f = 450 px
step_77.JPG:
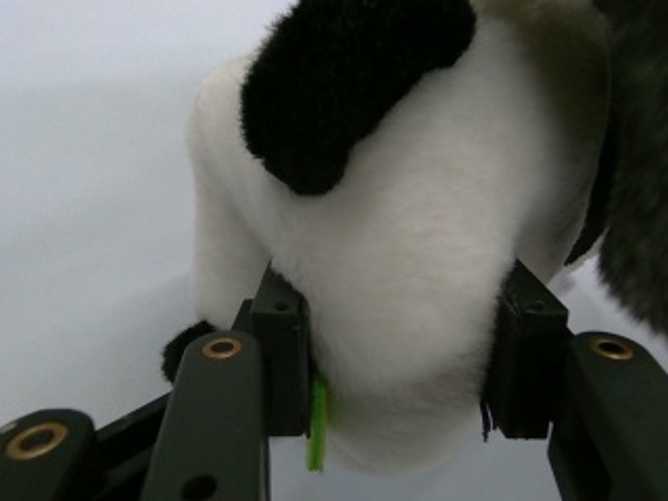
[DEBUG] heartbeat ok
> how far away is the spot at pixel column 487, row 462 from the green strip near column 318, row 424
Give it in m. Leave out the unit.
0.134
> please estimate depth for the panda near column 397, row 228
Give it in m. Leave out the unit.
0.080
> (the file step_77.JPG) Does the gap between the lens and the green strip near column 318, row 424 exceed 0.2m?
No
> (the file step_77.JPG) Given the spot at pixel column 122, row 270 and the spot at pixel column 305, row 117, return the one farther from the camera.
spot at pixel column 122, row 270
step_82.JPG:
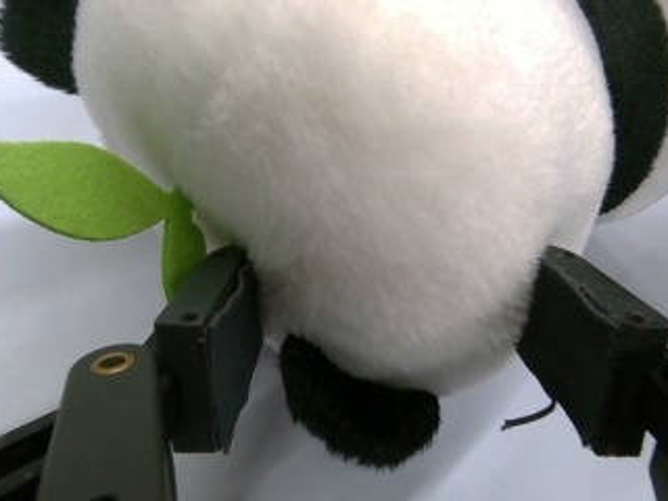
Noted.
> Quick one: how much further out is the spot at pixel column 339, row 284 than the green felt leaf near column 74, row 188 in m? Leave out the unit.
0.022
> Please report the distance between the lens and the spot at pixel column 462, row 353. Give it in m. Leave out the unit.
0.105
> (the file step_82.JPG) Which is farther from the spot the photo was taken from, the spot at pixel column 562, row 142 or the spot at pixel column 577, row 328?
spot at pixel column 562, row 142
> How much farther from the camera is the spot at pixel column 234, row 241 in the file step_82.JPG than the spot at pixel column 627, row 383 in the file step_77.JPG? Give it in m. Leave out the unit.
0.030
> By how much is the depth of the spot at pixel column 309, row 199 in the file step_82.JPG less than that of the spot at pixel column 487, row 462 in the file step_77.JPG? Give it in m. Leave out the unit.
0.096
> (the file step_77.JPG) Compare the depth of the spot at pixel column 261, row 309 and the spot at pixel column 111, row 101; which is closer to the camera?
spot at pixel column 261, row 309
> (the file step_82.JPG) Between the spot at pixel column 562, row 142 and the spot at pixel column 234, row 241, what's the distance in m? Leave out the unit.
0.077
